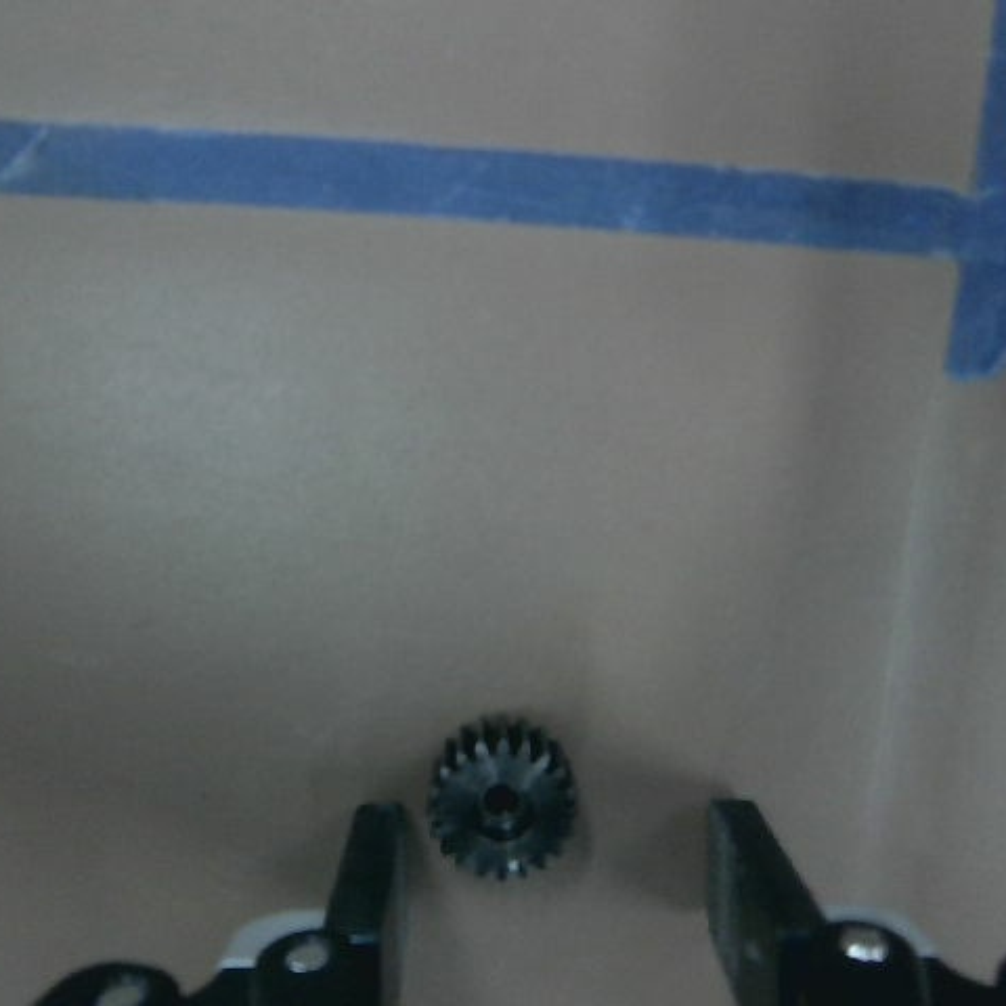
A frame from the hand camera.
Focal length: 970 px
width of the small black bearing gear at x=504, y=786, in centimetres? A rough figure will do.
Roughly 2 cm
